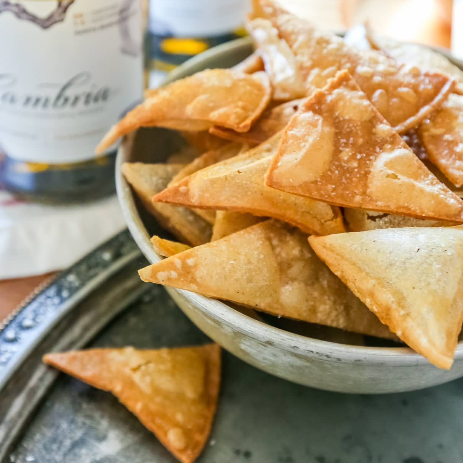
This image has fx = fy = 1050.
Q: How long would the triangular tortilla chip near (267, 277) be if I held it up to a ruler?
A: It comes to about 0.089 m.
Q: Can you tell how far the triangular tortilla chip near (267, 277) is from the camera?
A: 0.371 m or so.
